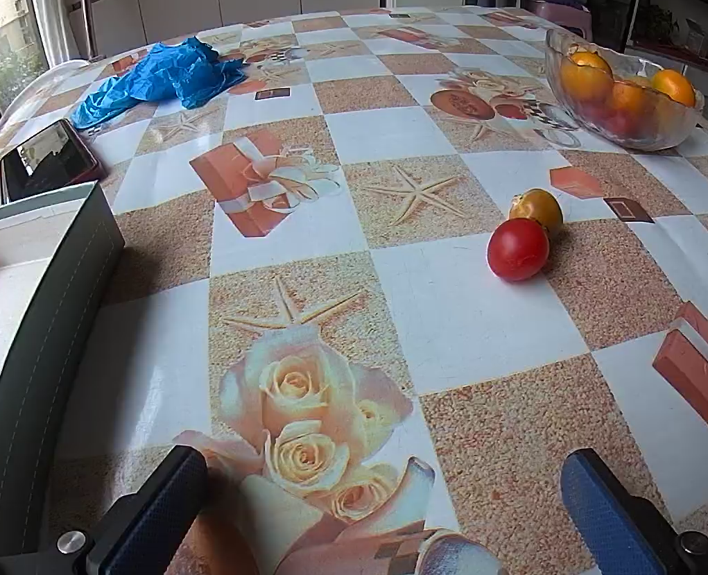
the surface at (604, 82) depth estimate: 20.6 cm
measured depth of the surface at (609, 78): 20.1 cm
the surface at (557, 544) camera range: 9.0 cm
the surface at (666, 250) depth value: 16.8 cm
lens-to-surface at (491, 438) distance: 11.3 cm
